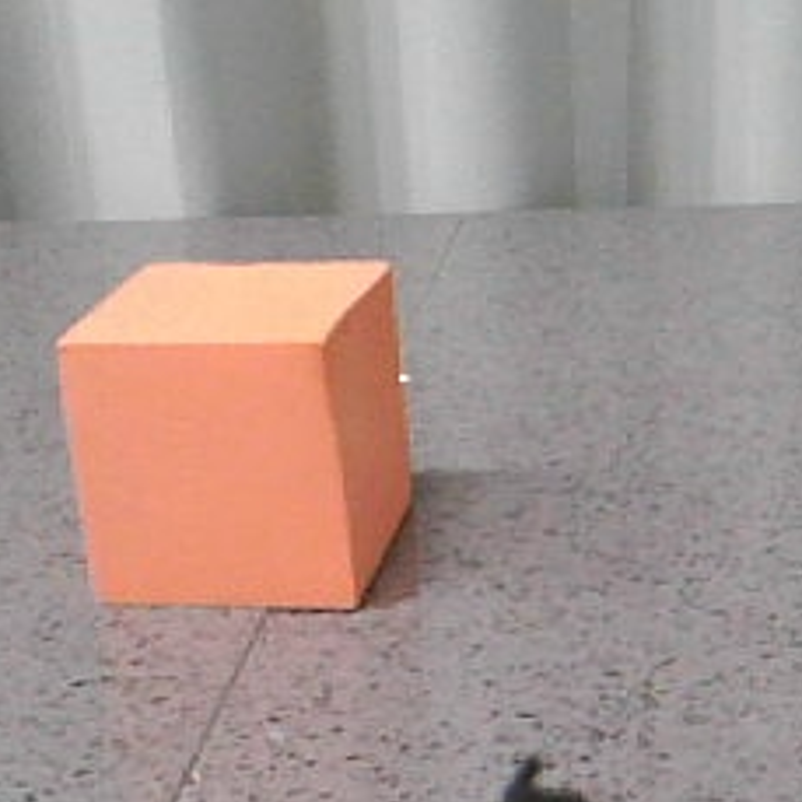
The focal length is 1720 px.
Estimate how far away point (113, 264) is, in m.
0.648
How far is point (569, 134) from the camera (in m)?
0.703
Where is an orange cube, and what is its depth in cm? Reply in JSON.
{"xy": [232, 429], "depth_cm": 36.5}
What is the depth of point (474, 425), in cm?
47.4
